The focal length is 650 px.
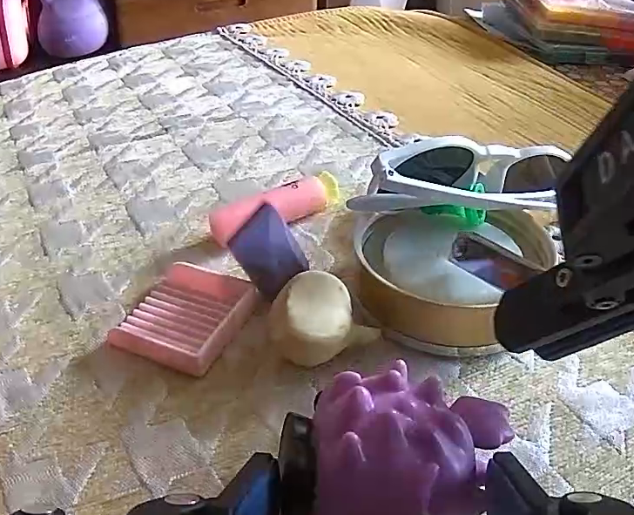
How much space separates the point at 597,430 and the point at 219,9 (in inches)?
58.12

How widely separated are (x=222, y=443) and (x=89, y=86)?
12.74 inches

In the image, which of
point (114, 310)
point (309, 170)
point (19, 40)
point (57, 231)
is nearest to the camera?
point (114, 310)

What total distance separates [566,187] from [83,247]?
0.715ft

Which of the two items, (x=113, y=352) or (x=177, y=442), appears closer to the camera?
(x=177, y=442)

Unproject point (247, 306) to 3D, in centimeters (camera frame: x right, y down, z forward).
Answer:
(-2.5, 1.7, 23.5)

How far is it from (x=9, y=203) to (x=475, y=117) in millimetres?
270

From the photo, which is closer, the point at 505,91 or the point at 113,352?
the point at 113,352

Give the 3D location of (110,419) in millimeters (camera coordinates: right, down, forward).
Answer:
(-68, 51, 200)

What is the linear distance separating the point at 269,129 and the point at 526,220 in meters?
0.169

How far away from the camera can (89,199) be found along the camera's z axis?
0.308m

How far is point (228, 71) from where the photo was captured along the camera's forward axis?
1.445 ft

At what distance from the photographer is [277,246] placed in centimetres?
23.2

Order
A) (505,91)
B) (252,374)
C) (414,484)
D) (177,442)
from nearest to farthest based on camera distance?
1. (414,484)
2. (177,442)
3. (252,374)
4. (505,91)

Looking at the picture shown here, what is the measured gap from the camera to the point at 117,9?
1385mm

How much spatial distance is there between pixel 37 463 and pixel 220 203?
0.502 ft

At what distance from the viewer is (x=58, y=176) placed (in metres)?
0.329

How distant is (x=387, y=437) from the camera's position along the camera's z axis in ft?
0.438

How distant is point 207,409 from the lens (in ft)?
0.667

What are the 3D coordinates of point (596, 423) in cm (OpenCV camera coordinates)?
(9.1, 5.3, 19.3)

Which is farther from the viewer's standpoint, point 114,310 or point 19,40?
point 19,40

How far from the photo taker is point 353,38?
50.2 cm

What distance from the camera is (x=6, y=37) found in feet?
4.343
